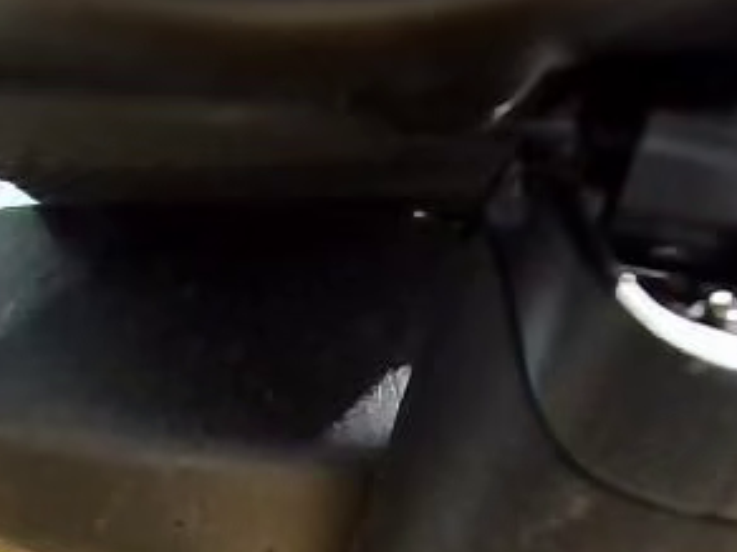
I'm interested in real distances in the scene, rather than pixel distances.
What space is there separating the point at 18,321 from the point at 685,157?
0.067m

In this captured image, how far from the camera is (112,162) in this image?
6.5 centimetres

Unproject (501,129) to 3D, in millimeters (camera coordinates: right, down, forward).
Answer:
(10, -11, 63)

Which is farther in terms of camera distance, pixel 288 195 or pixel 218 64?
pixel 288 195

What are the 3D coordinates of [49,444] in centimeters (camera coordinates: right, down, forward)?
(-3.3, 1.7, 7.5)

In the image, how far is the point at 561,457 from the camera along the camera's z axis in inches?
2.31

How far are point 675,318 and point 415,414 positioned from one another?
0.024 meters

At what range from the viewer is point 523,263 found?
6.2cm

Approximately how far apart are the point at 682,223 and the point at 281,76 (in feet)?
0.107

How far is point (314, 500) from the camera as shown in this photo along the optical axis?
7.4 centimetres

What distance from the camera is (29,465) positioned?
3.02 inches

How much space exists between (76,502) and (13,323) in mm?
21

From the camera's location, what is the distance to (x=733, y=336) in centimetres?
5.6

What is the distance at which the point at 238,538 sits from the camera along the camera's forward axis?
77mm

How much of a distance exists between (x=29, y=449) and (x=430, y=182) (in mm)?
49

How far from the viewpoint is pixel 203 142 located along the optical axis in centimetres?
6.2

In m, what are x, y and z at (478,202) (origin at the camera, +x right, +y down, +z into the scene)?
(0.010, -0.006, 0.071)

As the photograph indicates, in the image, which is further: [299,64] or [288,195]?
[288,195]

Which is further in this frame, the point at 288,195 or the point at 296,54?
the point at 288,195

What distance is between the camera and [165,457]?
74mm
